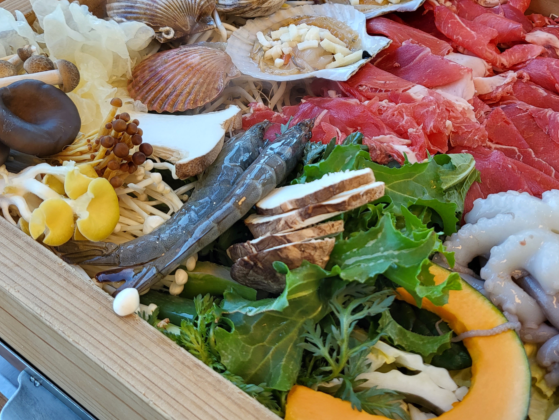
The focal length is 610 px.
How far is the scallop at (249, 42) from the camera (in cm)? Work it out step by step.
Opposite edges: (227, 42), (389, 42)
True span ≈ 11.4 cm
Span in pixels = 389 - 227 = 162 px
Distance = focal length × true span / span in pixels = 610 × 11.4 / 162 = 42.9 cm
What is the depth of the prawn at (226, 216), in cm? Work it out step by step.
Opposite edges: (117, 291), (311, 119)
True span ≈ 13.5 cm
Span in pixels = √((311 - 117)² + (291 - 119)²) = 259 px
Distance = focal length × true span / span in pixels = 610 × 13.5 / 259 = 31.8 cm
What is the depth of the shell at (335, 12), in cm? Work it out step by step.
Opposite edges: (226, 45), (389, 42)
True span ≈ 11.4 cm
Span in pixels = √((389 - 226)² + (45 - 42)²) = 163 px
Distance = focal length × true span / span in pixels = 610 × 11.4 / 163 = 42.7 cm
